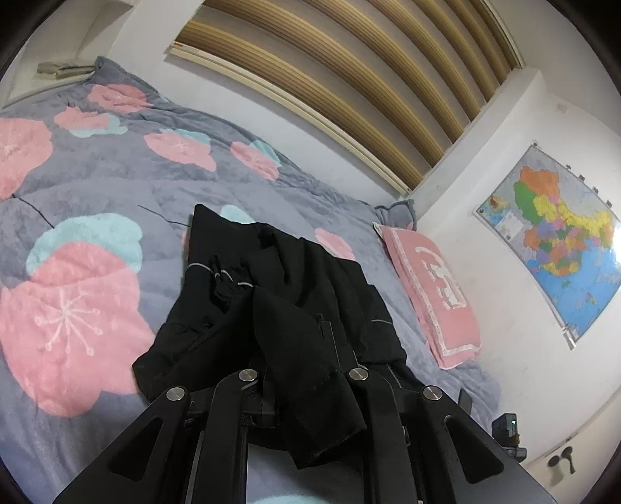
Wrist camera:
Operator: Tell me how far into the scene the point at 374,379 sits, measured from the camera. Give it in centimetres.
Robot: 7.6 centimetres
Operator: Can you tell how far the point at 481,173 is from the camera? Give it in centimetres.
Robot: 102.0 centimetres
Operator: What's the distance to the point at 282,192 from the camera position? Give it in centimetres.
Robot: 81.3 centimetres
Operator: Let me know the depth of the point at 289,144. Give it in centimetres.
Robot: 98.3 centimetres
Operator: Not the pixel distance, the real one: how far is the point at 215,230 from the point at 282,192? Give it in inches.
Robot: 18.7 inches
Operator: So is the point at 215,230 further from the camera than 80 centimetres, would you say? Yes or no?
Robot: no
